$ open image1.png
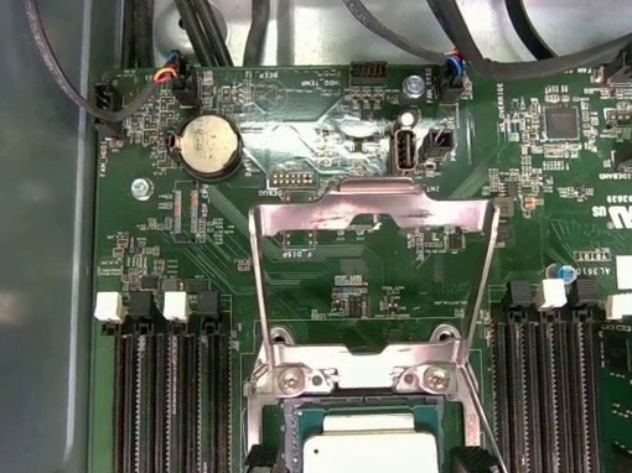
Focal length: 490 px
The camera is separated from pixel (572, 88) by 17.3 cm.
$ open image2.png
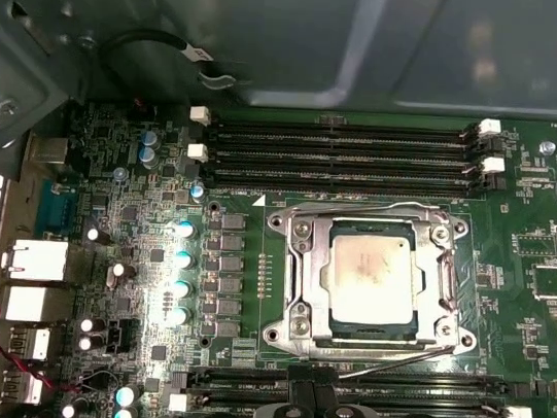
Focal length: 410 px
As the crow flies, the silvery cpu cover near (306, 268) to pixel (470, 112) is 12.3 cm.
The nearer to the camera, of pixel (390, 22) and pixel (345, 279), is pixel (390, 22).
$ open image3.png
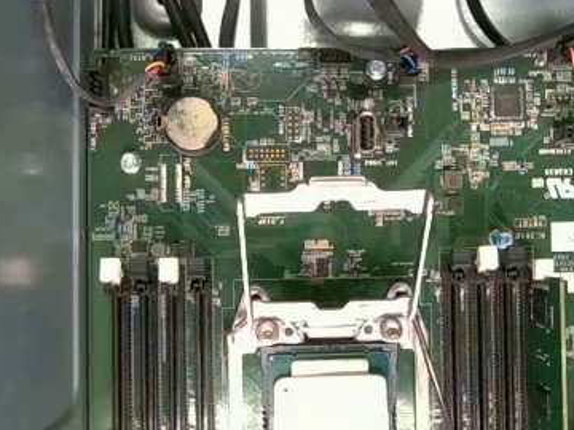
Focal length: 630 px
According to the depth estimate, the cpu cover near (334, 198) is 23.6 cm from the camera.
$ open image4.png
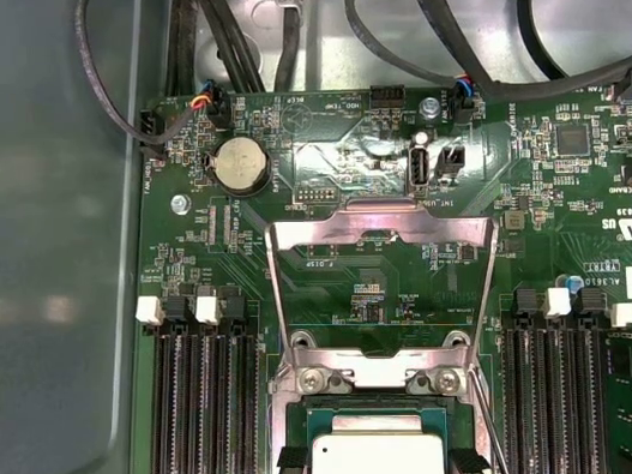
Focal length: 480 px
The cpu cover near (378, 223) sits 12.8 cm from the camera.
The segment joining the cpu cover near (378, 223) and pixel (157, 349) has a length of 9.6 cm.
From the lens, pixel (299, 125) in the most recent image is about 18.5 cm away.
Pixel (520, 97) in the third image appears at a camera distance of 24.3 cm.
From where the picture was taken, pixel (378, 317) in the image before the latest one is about 23.6 cm away.
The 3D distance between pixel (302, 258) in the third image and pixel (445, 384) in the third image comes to 7.3 cm.
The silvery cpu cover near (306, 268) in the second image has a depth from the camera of 19.7 cm.
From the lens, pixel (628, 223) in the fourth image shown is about 16.4 cm away.
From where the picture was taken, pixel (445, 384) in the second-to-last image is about 23.7 cm away.
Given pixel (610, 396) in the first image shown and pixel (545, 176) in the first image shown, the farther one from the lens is pixel (545, 176) in the first image shown.
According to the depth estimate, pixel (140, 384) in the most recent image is 17.2 cm from the camera.
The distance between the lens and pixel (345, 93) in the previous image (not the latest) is 24.4 cm.
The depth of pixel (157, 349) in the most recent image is 17.1 cm.
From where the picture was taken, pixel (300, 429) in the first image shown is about 15.3 cm away.
